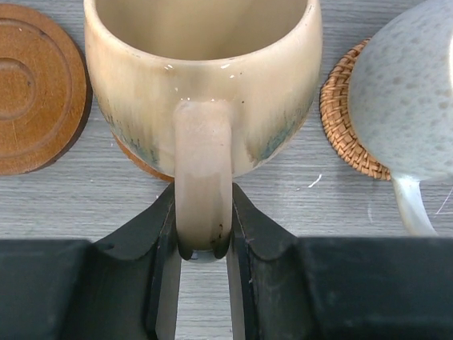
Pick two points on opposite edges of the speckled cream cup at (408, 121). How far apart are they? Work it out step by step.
Real size ~ 11.3 cm
Edges: (408, 10), (408, 230)
Apparent size = 230 - 10 = 220 px
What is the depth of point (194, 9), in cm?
14.7
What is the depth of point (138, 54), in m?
0.096
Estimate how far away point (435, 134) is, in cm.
12.9
